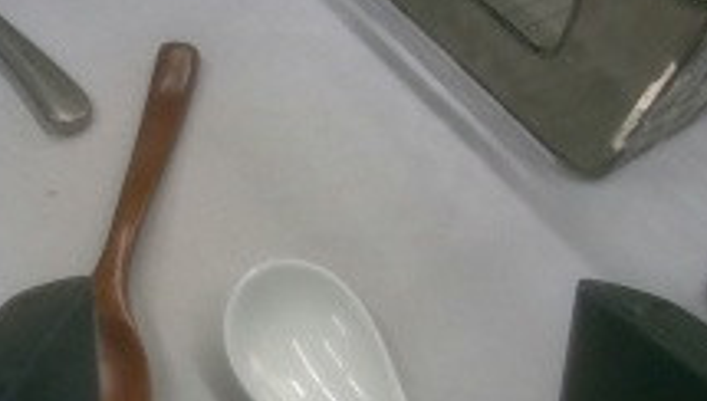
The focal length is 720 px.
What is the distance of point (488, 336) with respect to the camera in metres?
0.22

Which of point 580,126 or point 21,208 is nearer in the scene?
point 21,208

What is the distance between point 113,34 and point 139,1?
0.070 feet

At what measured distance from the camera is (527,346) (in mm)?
224

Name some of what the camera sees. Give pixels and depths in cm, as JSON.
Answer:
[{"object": "wooden spoon", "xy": [129, 218], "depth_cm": 21.7}, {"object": "white spoon", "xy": [310, 356], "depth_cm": 19.5}]

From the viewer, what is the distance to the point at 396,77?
286mm

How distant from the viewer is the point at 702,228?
0.26 metres

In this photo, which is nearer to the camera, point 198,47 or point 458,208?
point 458,208

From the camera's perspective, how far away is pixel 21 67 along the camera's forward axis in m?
0.26

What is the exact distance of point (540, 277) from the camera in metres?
0.24

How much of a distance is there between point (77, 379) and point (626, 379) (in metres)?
0.07

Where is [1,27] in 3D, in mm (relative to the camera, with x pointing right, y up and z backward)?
(-135, 67, -267)

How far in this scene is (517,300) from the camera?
0.765 ft

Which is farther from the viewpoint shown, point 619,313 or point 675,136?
point 675,136

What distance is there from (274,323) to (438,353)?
0.05 meters

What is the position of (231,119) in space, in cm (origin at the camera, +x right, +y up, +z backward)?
(-4.5, 2.9, -26.1)

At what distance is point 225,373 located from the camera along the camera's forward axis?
0.20m

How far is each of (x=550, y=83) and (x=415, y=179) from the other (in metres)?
0.06
